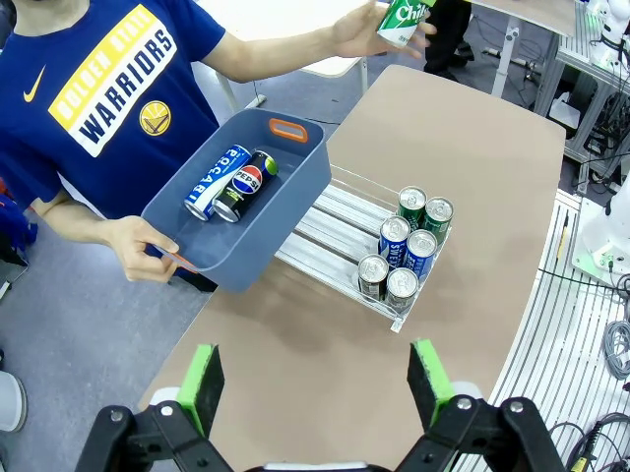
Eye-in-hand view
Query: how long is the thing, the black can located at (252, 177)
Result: Roughly 13.3 cm.
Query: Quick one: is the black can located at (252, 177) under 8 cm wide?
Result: yes
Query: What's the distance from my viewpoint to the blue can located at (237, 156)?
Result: Approximately 59.1 cm.
